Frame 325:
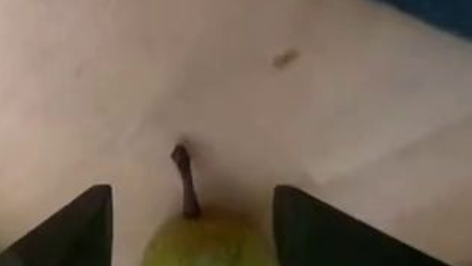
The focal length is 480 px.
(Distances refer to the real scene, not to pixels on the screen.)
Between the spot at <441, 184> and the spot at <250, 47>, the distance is 2.4in.
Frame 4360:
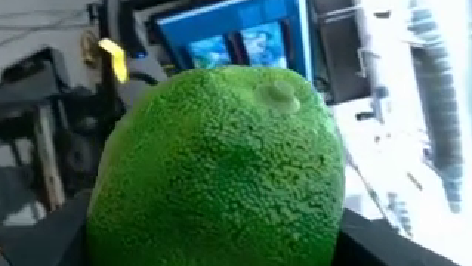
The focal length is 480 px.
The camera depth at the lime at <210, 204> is 3.1in.
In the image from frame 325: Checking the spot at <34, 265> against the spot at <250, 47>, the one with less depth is the spot at <34, 265>.
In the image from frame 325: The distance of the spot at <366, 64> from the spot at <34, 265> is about 3.0in.
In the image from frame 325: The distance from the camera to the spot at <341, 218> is 3.6in.
